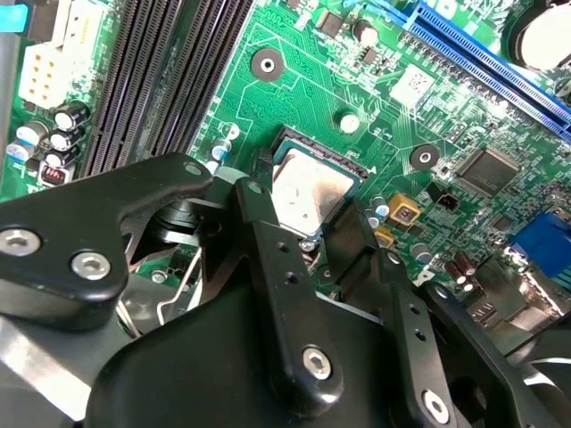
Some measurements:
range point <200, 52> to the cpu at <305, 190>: 0.065 meters.
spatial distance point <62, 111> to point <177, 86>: 0.042 meters.
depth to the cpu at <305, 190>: 0.148 meters.
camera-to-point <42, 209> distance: 0.067 meters.
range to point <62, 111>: 0.125 meters.
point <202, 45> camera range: 0.119 meters.
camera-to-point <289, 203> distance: 0.150 meters.
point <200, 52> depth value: 0.120 meters.
